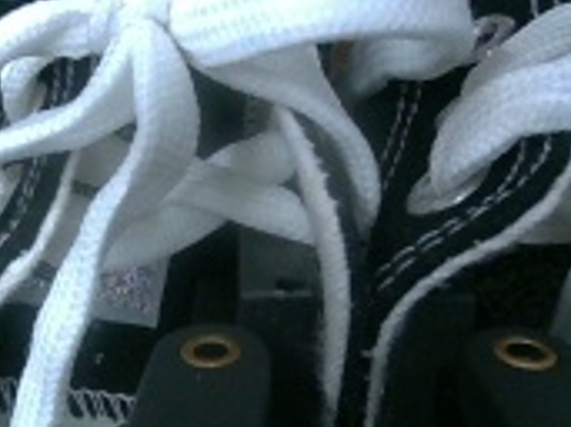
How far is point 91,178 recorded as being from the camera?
0.307 feet

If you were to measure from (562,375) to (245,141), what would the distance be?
0.04 m

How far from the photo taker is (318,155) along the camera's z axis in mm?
91

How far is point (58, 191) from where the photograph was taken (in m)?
0.09

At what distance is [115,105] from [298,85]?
0.85 inches

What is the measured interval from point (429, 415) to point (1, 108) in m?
0.07

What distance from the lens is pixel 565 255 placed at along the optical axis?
3.66 inches

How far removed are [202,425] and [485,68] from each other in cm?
5.9

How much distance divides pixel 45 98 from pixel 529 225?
6.8 centimetres

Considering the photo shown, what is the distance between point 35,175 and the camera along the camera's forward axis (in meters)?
0.09

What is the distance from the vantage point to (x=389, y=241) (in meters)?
0.09

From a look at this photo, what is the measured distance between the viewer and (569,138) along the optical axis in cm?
8.8

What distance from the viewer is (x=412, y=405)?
8.0cm

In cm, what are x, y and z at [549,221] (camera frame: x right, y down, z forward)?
(3.2, 0.1, 9.0)

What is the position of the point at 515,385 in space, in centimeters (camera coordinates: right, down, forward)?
(2.1, 1.6, 6.9)

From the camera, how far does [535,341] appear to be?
75 mm

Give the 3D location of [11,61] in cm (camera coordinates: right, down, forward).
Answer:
(-3.7, -2.0, 9.5)

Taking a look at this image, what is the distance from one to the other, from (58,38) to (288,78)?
0.03 metres
